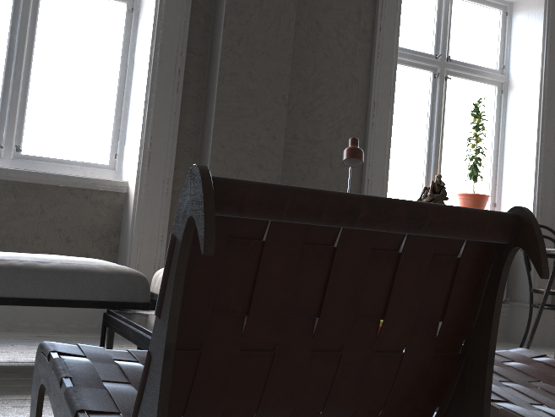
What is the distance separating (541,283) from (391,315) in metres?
5.01

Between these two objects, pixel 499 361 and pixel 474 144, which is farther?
pixel 474 144

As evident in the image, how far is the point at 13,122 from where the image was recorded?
4441mm

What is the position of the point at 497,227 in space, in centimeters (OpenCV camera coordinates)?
(31, 3, 104)

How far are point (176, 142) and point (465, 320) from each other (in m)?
3.48

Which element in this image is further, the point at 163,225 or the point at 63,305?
the point at 163,225

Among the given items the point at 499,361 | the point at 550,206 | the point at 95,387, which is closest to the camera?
the point at 95,387

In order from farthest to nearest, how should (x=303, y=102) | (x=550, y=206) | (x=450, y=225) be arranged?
(x=550, y=206), (x=303, y=102), (x=450, y=225)

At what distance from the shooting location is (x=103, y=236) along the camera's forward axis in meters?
4.52

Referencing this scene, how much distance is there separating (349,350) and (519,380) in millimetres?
996

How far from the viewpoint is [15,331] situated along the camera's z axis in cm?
429

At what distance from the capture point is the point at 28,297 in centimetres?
308

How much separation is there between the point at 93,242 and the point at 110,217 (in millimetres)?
173

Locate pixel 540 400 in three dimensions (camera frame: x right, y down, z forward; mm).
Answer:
(605, 441, 1720)

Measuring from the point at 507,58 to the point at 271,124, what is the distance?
8.48 ft

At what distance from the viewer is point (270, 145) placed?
4.53 meters

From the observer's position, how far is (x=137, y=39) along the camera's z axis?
4.73 m

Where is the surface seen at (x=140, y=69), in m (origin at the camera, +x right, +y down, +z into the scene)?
(-0.83, -0.84, 4.56)

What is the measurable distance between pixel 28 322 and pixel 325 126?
2.17 metres

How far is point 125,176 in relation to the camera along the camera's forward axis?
461cm

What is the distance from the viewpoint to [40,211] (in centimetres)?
437

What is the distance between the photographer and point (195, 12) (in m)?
4.53

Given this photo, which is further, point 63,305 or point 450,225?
point 63,305
